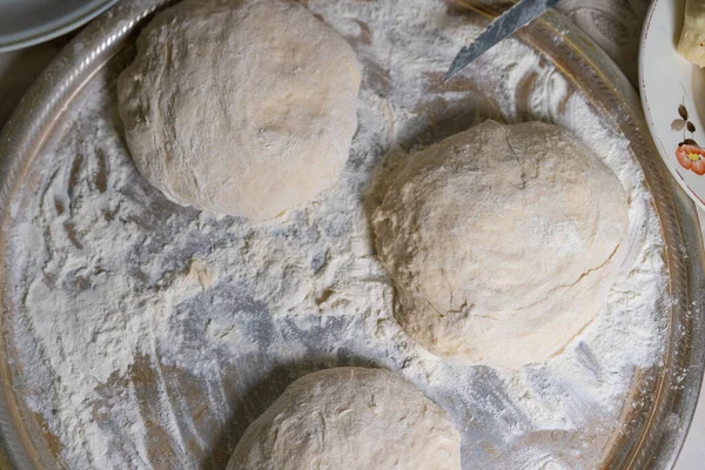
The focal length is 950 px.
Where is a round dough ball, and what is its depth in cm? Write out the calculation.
Pixel: (502, 241)
Opposite edges: (401, 323), (603, 163)
Apparent span = √((603 − 401)² + (323 − 163)²) = 258 px
Real span ≈ 14.0 cm
Distance = focal length × real span ÷ apparent span = 950 × 14.0 ÷ 258 = 51.6 cm
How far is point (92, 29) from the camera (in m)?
0.536
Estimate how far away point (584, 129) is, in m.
0.559
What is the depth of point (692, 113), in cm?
55.5
